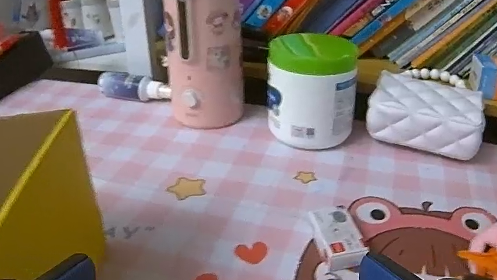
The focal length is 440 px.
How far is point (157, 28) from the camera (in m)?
0.581
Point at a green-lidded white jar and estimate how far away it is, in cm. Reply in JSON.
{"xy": [313, 70], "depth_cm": 40.0}
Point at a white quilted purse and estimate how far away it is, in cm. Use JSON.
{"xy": [429, 114], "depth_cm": 39.8}
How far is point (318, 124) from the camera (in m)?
0.423
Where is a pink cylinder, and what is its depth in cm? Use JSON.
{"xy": [199, 4], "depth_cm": 42.0}
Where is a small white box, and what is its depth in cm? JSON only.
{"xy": [338, 240], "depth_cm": 31.0}
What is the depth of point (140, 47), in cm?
56.7
